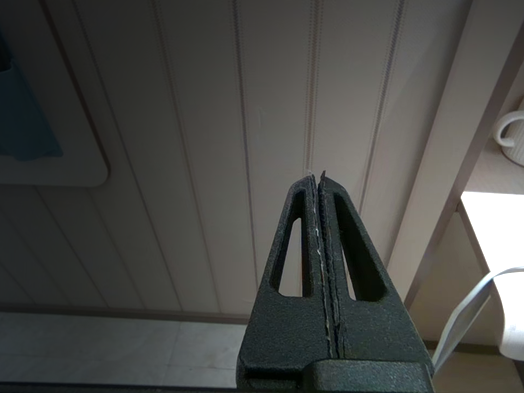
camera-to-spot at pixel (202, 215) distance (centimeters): 75.8
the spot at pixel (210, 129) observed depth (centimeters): 62.3
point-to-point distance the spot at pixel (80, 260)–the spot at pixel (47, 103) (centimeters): 42.8
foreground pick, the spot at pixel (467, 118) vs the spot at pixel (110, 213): spot at pixel (467, 118)
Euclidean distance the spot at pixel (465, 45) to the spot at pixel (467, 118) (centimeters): 11.4
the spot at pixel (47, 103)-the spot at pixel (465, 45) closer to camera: spot at pixel (465, 45)
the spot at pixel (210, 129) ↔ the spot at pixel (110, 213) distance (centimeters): 32.1
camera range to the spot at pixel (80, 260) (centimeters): 89.3
